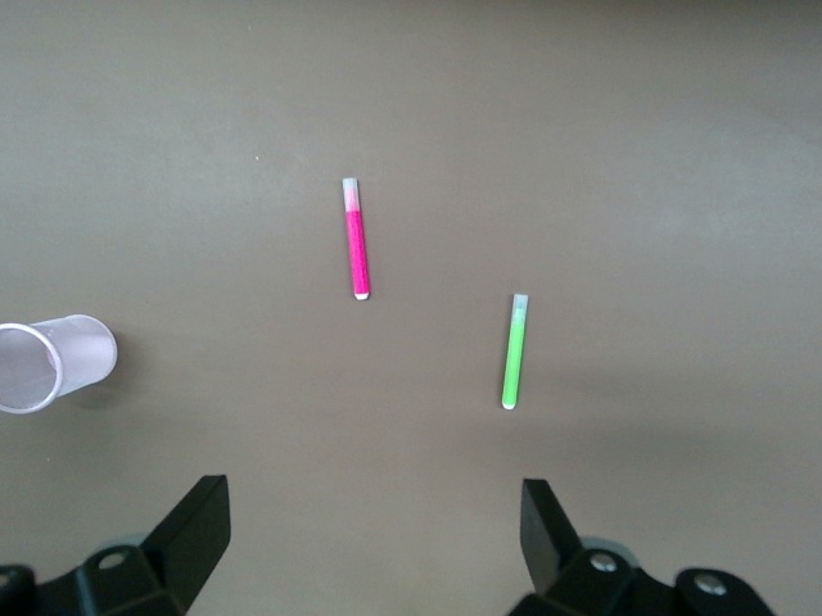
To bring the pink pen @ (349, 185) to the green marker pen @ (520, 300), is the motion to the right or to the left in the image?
Right

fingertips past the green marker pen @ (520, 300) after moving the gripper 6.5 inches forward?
No

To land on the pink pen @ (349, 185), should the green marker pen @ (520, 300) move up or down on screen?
Up

